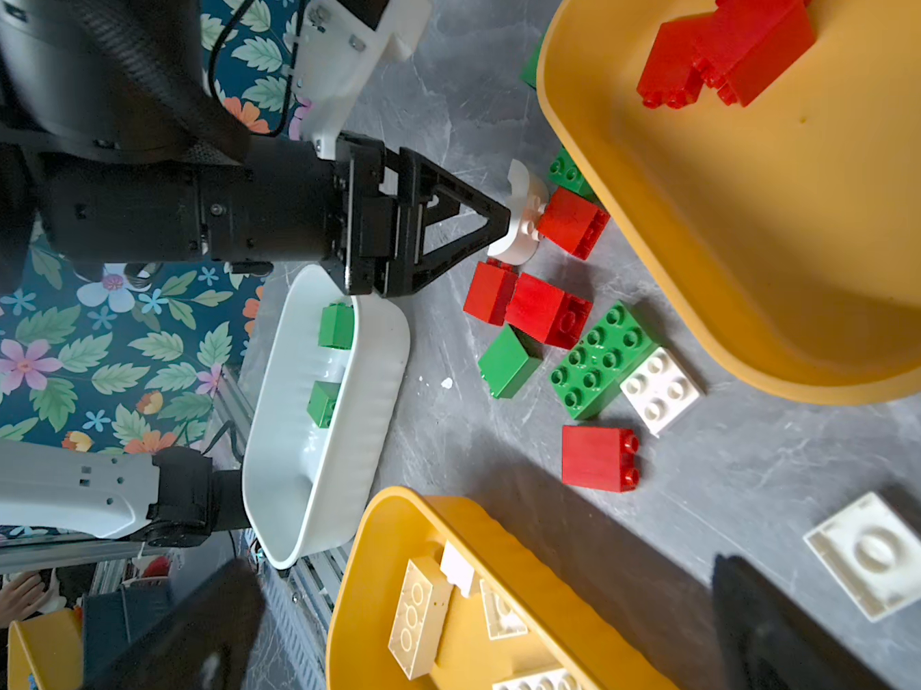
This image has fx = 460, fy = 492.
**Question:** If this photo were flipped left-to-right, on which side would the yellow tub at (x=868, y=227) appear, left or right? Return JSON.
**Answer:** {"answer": "left"}

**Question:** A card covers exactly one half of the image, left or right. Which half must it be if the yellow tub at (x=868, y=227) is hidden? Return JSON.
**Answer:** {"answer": "right"}

